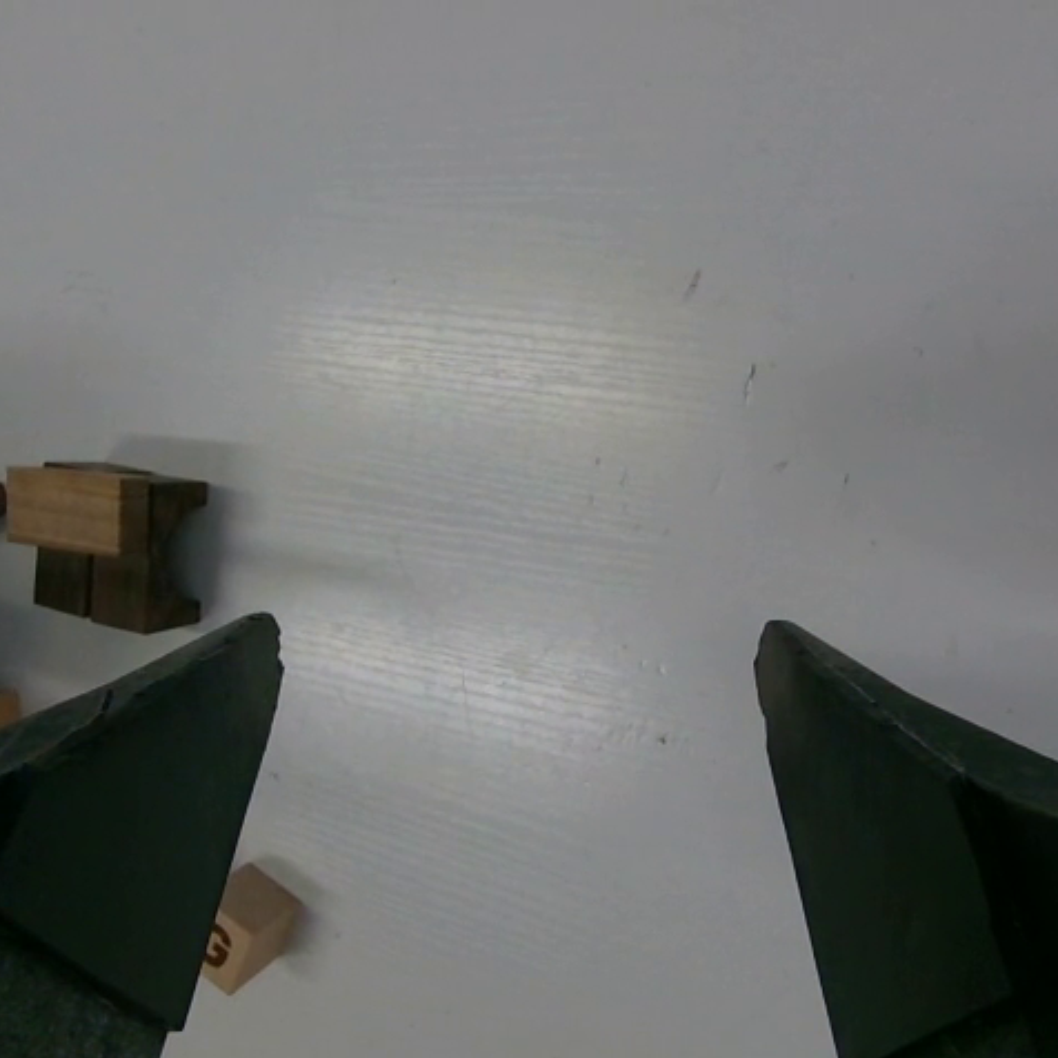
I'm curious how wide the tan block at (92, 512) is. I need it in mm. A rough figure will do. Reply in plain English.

I'd put it at 31 millimeters.

